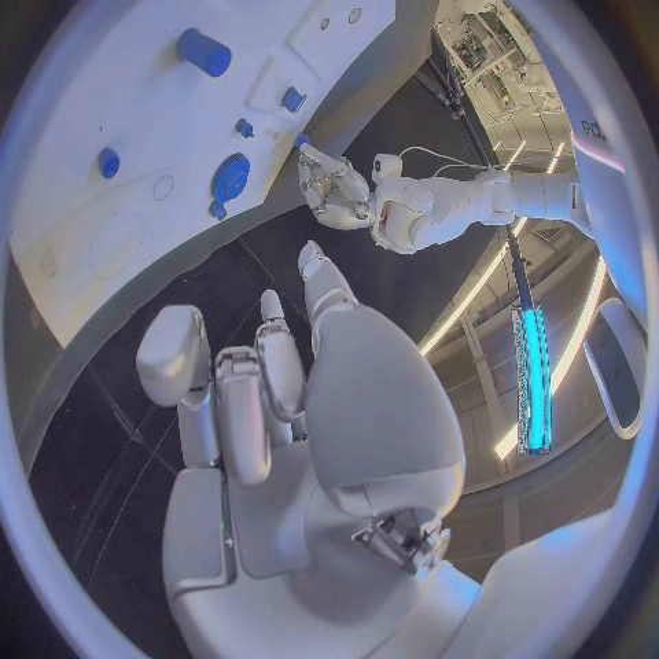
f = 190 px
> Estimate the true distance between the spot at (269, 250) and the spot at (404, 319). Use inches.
35.2 in
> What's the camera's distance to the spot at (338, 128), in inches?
15.0 in
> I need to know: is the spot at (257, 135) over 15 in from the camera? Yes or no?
no
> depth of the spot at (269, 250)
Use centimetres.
94.2 cm
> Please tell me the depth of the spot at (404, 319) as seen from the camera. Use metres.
1.153 m
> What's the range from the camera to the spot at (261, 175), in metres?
0.277 m
